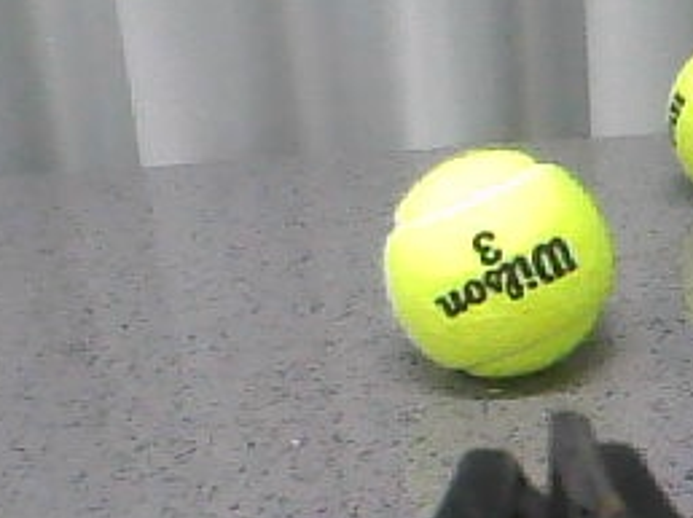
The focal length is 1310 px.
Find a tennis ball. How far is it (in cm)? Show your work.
Location: (500, 264)
Opposite edges: (499, 148), (499, 377)
Size in pixels = 377 - 148 = 229 px
Physical size ≈ 6.7 cm
Depth = focal length × physical size / size in pixels = 1310 × 6.7 / 229 = 38.3 cm
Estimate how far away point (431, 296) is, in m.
0.368
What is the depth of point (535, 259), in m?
0.366
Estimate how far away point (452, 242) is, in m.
0.367
